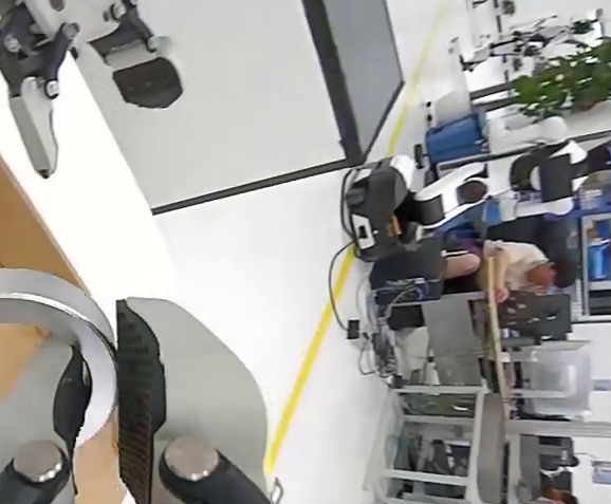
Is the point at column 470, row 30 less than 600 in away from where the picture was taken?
Yes
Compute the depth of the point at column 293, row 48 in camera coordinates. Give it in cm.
76.5 cm
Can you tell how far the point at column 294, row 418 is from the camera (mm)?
2471 mm
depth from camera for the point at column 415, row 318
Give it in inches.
149.1 in
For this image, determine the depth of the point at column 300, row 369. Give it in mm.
2601 mm
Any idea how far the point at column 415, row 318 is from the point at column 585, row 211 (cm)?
141.1 cm
